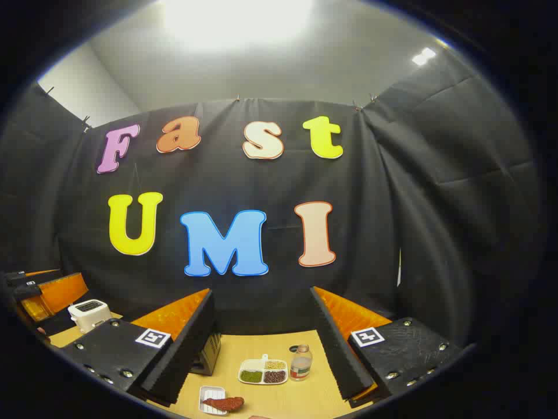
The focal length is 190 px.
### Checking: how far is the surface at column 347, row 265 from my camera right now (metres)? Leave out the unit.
0.771

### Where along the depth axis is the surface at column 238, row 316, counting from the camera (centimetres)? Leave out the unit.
65.9

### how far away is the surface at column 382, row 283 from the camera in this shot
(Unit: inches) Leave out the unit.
28.4

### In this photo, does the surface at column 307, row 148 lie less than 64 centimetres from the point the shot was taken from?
no

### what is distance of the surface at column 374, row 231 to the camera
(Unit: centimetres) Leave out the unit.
78.1

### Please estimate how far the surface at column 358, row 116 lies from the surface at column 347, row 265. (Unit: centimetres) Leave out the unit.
97.6

